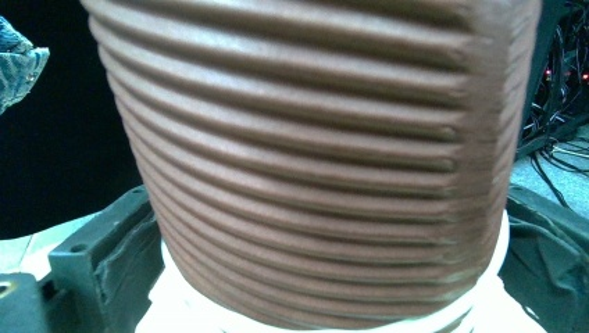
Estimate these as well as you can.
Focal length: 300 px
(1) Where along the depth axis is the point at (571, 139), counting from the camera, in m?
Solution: About 1.656 m
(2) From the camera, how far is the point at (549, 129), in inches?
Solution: About 60.3 in
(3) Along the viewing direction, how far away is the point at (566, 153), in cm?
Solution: About 157.0 cm
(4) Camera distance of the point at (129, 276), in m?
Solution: About 0.068 m
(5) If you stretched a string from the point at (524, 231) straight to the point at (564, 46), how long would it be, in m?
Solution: About 1.894 m
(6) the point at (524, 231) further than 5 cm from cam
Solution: Yes
